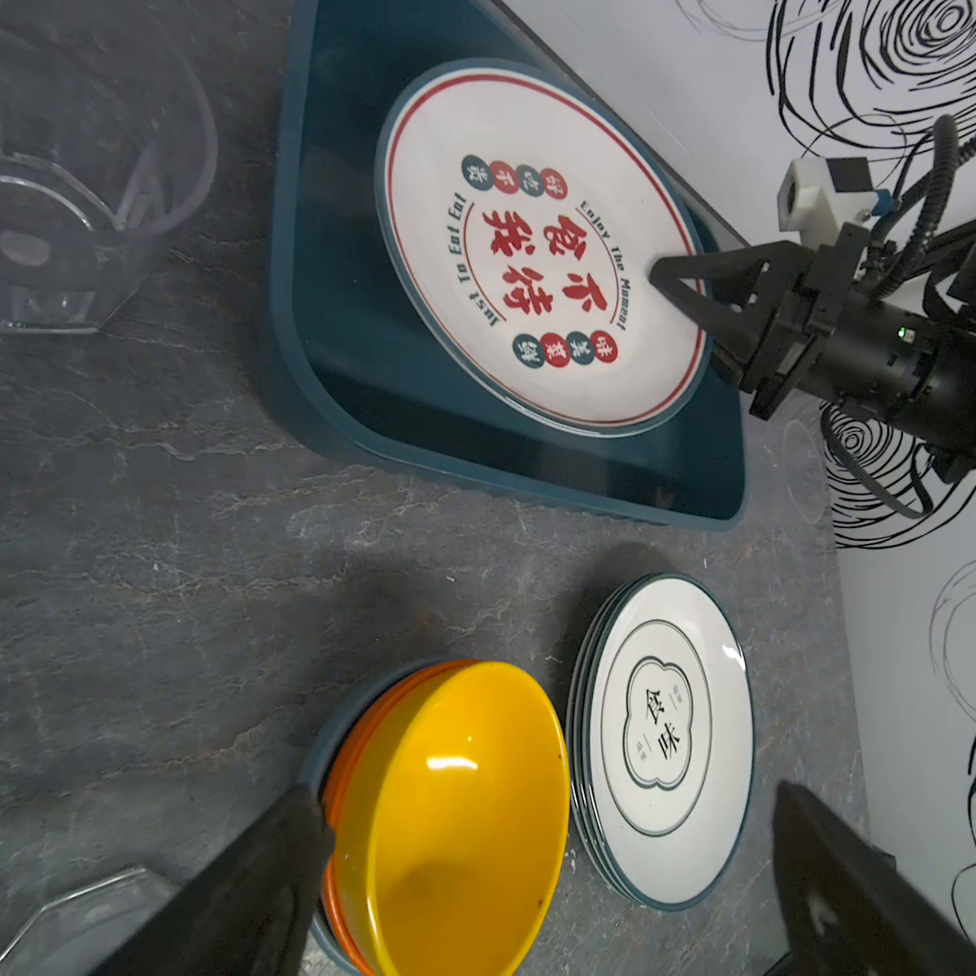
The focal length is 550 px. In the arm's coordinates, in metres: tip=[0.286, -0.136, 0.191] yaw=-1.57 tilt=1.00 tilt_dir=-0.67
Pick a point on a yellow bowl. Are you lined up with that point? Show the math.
Yellow bowl: pixel (450, 851)
Going straight down, the gripper lands at: (228, 720)
Offset right in the picture ≈ 0.090 m
Offset up in the picture ≈ -0.058 m
Picture right, in the arm's axes = (cos(yaw), sin(yaw)) = (cos(-1.57), sin(-1.57)) = (0.001, -1.000)
Picture up, in the arm's axes = (-sin(yaw), cos(yaw)) = (1.000, 0.001)
Move = offset right × picture right + offset up × picture up = 0.090 × (0.001, -1.000) + (-0.058) × (1.000, 0.001) = (-0.058, -0.090) m
New position = tip + move = (0.286, -0.136) + (-0.058, -0.090) = (0.228, -0.226) m
Distance to move = √((-0.058)² + (-0.090)²) = 0.107 m
Lined up (within 0.02 m)? 0.107 ≥ 0.02, so no
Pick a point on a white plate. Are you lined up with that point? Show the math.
White plate: pixel (672, 787)
Going straight down, the gripper lands at: (228, 720)
Offset right in the picture ≈ 0.294 m
Offset up in the picture ≈ -0.066 m
Picture right, in the arm's axes = (cos(yaw), sin(yaw)) = (cos(-1.57), sin(-1.57)) = (0.001, -1.000)
Picture up, in the arm's axes = (-sin(yaw), cos(yaw)) = (1.000, 0.001)
Move = offset right × picture right + offset up × picture up = 0.294 × (0.001, -1.000) + (-0.066) × (1.000, 0.001) = (-0.066, -0.294) m
New position = tip + move = (0.286, -0.136) + (-0.066, -0.294) = (0.220, -0.430) m
Distance to move = √((-0.066)² + (-0.294)²) = 0.301 m
Lined up (within 0.02 m)? 0.301 ≥ 0.02, so no
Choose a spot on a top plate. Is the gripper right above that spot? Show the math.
Top plate: pixel (531, 211)
Going straight down, the gripper lands at: (228, 720)
Offset right in the picture ≈ 0.100 m
Offset up in the picture ≈ 0.245 m
Picture right, in the arm's axes = (cos(yaw), sin(yaw)) = (cos(-1.57), sin(-1.57)) = (0.001, -1.000)
Picture up, in the arm's axes = (-sin(yaw), cos(yaw)) = (1.000, 0.001)
Move = offset right × picture right + offset up × picture up = 0.100 × (0.001, -1.000) + 0.245 × (1.000, 0.001) = (0.245, -0.100) m
New position = tip + move = (0.286, -0.136) + (0.245, -0.100) = (0.531, -0.236) m
Distance to move = √(0.245² + (-0.100)²) = 0.265 m
Lined up (within 0.02 m)? 0.265 ≥ 0.02, so no
